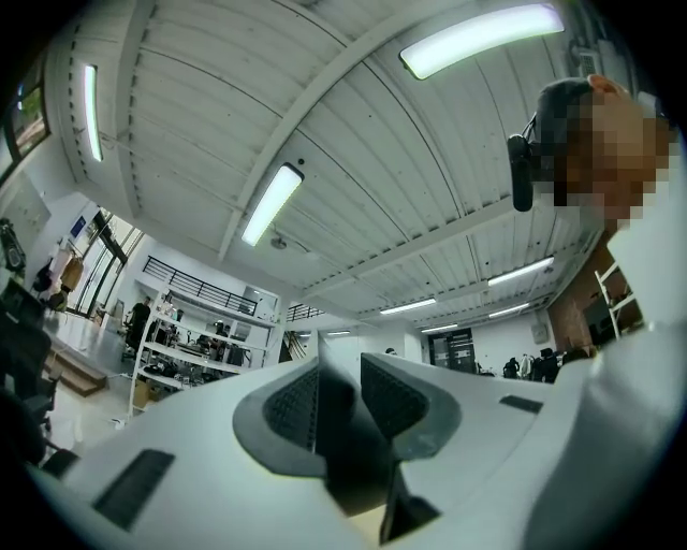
Next: the spot at x=442, y=349 or the spot at x=287, y=215, which is closer to the camera?
the spot at x=287, y=215

Find the depth of the spot at x=390, y=143.
1.14 meters

From this vantage point, how far off is the spot at x=294, y=274?
3.30 meters

How far back from the lens is the spot at x=470, y=339?
5.63 meters

